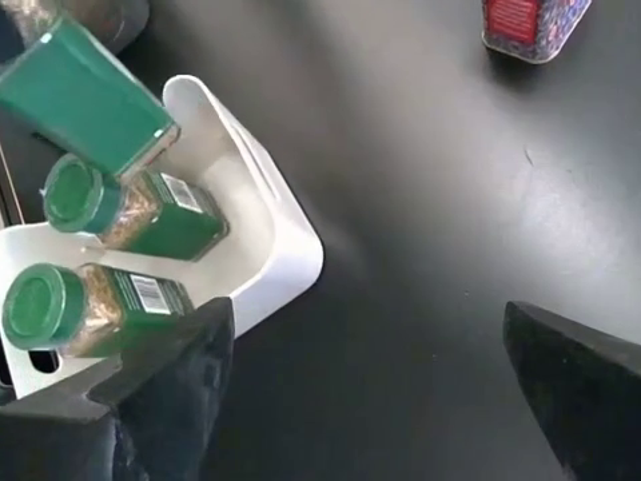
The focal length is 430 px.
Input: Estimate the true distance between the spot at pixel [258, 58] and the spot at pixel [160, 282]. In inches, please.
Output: About 7 in
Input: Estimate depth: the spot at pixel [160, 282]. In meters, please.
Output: About 0.31 m
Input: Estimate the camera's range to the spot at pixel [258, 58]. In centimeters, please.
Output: About 35 cm
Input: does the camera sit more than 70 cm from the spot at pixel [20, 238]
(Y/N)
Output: N
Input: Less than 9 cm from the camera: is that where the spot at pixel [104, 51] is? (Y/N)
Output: N
